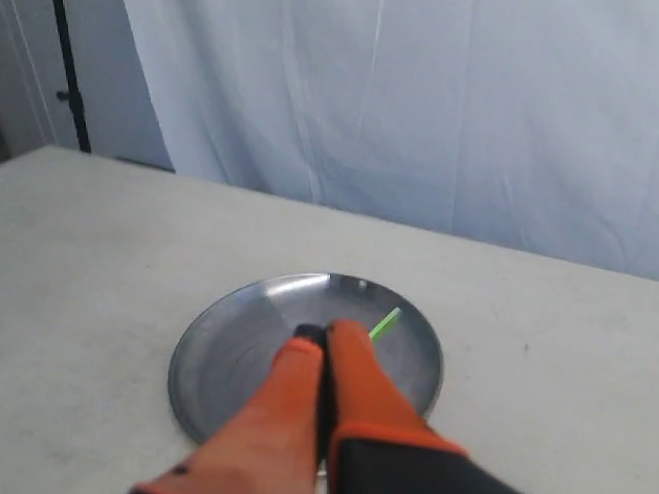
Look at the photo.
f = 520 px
- range delta the point at [368, 72] minus the stick at [385, 324] (m): 0.22
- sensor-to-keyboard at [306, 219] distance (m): Not in the image.
- pixel of the plate: [231, 356]
- the point at [550, 372] → the point at [215, 462] length (m): 0.49
- shallower of the point at [144, 114] and the point at [168, 118]: point at [168, 118]
